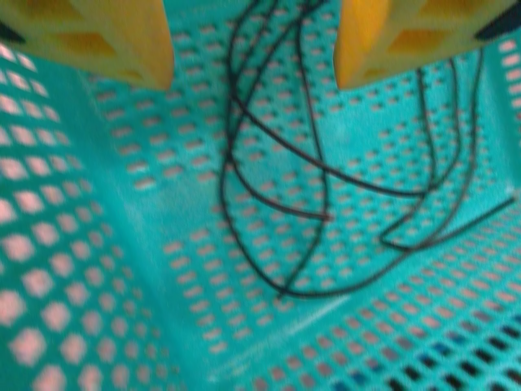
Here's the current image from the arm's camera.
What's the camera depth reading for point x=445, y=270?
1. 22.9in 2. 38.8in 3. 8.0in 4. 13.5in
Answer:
3
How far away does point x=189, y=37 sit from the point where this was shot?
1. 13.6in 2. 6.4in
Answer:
2
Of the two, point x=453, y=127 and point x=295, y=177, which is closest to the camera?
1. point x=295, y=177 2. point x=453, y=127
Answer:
1
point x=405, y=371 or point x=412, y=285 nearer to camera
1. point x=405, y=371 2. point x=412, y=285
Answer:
1
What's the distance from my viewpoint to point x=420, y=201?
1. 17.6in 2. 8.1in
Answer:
2
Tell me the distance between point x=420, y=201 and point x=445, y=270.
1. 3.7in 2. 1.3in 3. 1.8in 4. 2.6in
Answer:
3
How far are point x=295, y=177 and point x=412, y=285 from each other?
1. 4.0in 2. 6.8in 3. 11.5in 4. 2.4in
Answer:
1
